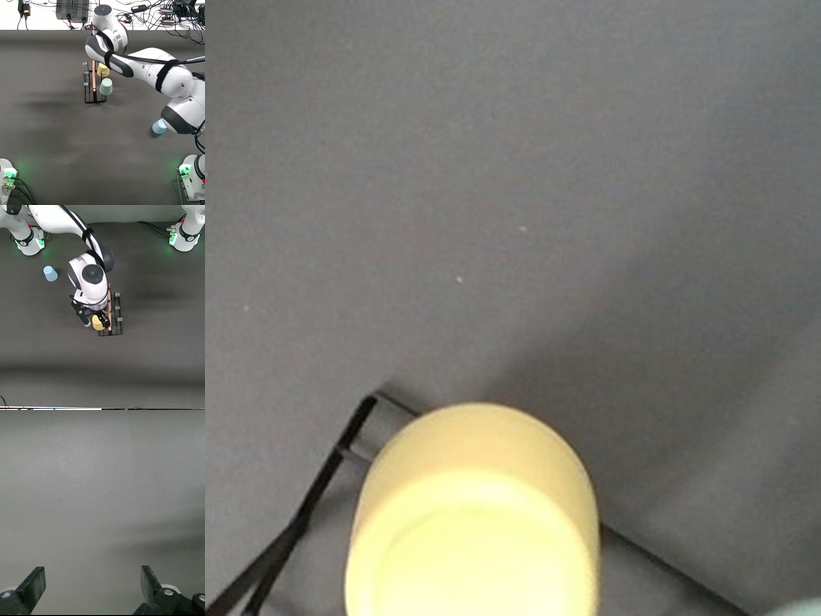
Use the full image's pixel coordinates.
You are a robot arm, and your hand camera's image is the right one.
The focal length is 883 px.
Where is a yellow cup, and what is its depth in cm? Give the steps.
Position in the image: (471, 562)
Edges: (346, 564), (599, 564)
Apparent span = 599 - 346 = 253 px
True span ≈ 5.7 cm
Distance from the camera = focal length · true span / apparent span = 883 · 5.7 / 253 = 19.9 cm
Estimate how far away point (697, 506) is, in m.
0.339
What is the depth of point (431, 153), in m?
0.339
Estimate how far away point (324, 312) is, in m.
0.348
